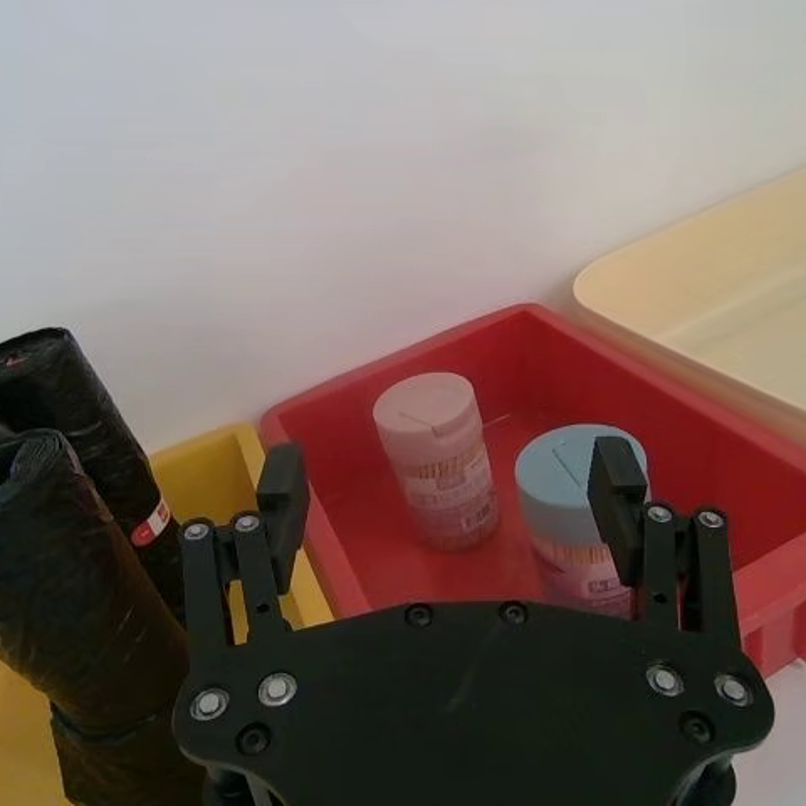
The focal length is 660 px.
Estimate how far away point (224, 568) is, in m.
0.146
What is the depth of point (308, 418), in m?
0.377
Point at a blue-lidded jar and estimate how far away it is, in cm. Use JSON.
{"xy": [566, 504], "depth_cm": 23.9}
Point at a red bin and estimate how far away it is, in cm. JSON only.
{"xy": [801, 487], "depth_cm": 25.3}
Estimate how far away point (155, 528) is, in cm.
29.3
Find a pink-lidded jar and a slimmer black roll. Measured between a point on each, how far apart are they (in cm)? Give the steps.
Pink-lidded jar: pixel (432, 454), depth: about 31.0 cm
Slimmer black roll: pixel (64, 403), depth: about 25.8 cm
Difference across the image: about 14.6 cm
Depth difference = 31.0 - 25.8 = 5.2 cm
Total distance = sqrt(difference across the image^2 + depth difference^2) = sqrt(14.6^2 + 5.2^2) = 15.5 cm
